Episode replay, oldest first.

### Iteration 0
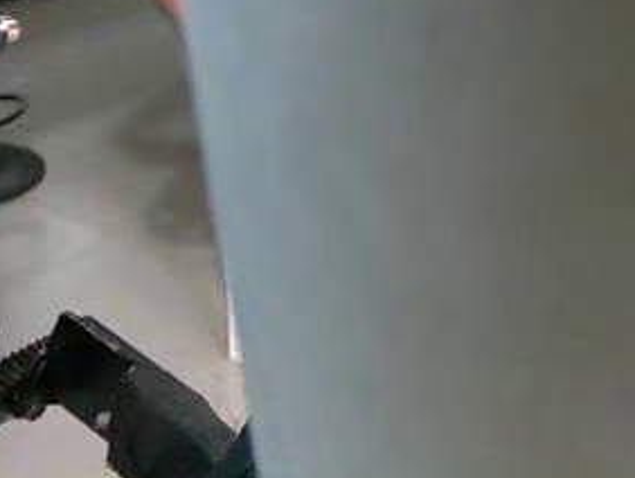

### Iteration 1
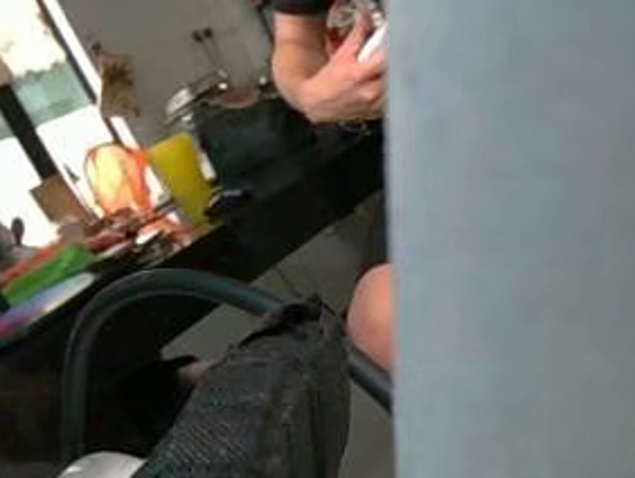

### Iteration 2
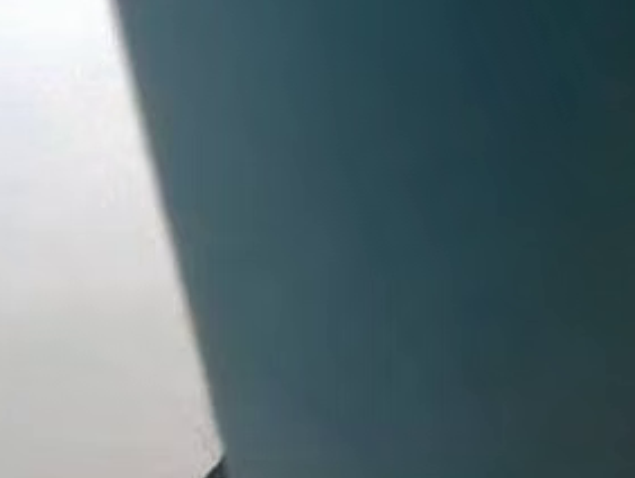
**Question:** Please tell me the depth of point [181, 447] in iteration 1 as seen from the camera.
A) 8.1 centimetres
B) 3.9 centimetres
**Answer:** A

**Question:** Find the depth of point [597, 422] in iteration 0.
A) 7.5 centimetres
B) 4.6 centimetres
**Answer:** B

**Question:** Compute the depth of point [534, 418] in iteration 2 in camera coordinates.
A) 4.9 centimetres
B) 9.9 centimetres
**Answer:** A

